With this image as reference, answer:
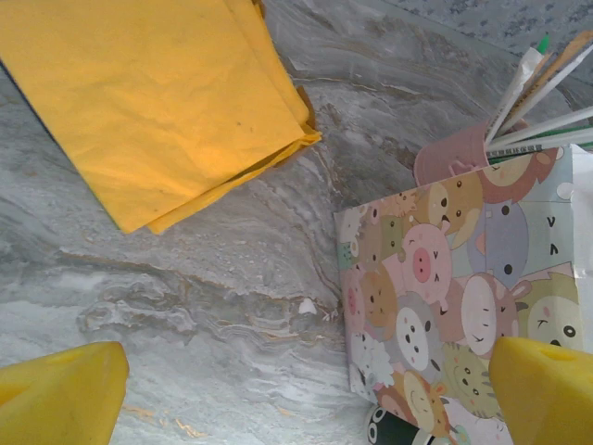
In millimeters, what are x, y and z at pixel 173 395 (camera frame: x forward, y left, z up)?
(347, 123, -166)

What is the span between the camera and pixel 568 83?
2.213 ft

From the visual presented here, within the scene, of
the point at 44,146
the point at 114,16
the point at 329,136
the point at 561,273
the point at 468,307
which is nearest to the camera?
the point at 561,273

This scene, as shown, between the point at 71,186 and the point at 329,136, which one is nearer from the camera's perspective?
the point at 71,186

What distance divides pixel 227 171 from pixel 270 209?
0.09m

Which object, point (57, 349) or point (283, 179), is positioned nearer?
point (57, 349)

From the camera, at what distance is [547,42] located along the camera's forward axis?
12.57 inches

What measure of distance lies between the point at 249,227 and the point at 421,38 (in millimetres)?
388

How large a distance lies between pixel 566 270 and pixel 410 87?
39.3 cm

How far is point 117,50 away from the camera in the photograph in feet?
1.01

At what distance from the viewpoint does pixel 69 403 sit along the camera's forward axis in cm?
7.3

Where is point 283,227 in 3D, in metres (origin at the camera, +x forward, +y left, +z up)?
(0.413, 0.019, -0.005)

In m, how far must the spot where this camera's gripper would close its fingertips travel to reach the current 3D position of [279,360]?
0.32

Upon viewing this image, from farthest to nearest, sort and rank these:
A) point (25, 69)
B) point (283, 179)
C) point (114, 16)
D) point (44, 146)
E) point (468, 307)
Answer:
point (283, 179) > point (44, 146) > point (114, 16) > point (25, 69) > point (468, 307)

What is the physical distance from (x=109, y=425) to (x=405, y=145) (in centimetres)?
47.6

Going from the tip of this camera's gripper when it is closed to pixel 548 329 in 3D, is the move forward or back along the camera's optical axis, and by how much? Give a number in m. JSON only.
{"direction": "forward", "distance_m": 0.098}

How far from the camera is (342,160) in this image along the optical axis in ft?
1.49

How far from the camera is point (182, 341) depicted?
0.36 meters

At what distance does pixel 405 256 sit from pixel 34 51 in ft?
1.10

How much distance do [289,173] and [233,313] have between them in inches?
6.62

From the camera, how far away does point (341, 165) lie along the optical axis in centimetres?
45.3

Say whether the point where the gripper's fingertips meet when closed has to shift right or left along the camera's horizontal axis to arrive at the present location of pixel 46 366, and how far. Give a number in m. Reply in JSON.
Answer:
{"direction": "left", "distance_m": 0.055}

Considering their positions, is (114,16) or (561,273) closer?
(561,273)

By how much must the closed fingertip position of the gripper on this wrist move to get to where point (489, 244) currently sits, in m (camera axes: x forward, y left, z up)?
(0.137, -0.119, 0.022)

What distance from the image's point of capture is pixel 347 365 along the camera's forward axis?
42.1 cm

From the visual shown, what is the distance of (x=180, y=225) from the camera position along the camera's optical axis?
0.37 metres

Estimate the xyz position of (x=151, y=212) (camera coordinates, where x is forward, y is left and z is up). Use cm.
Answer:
(29.2, 12.0, 0.8)
